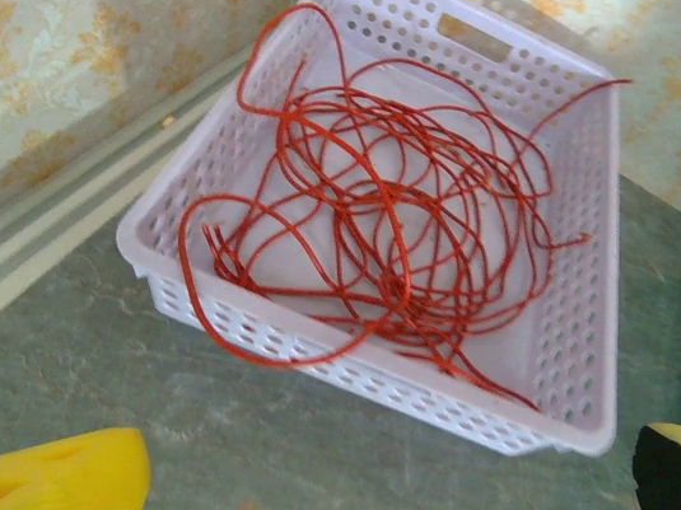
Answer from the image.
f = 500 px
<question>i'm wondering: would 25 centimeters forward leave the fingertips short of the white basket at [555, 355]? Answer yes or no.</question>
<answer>no</answer>
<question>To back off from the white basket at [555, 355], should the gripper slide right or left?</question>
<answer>left</answer>
